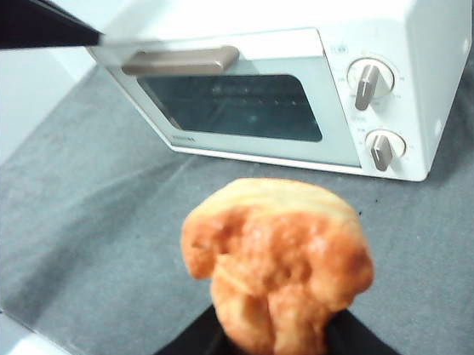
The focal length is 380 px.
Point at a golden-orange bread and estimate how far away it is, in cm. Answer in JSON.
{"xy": [280, 265], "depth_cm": 8.3}
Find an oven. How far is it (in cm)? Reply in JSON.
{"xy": [335, 94], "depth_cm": 32.9}
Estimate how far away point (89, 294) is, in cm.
49.4
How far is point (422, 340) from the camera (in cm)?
31.9
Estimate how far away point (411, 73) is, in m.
0.279
